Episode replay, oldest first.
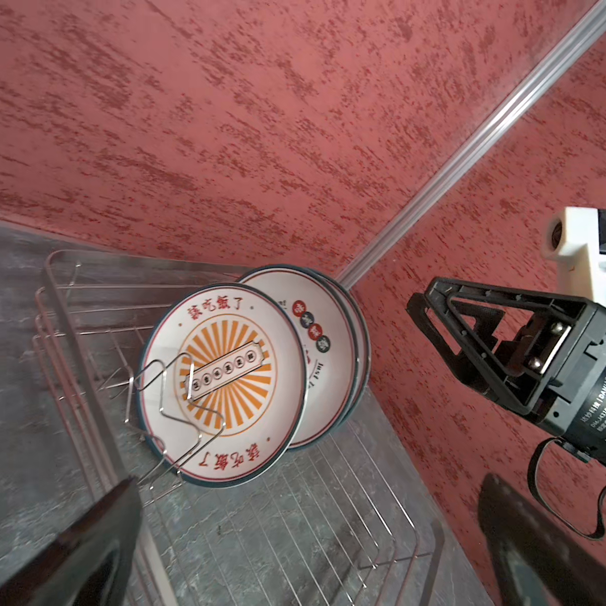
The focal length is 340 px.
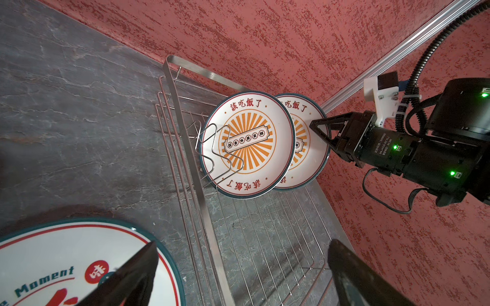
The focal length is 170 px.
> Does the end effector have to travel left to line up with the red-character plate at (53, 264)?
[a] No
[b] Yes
[b] Yes
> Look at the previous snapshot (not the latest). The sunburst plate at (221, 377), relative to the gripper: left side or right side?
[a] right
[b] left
[b] left
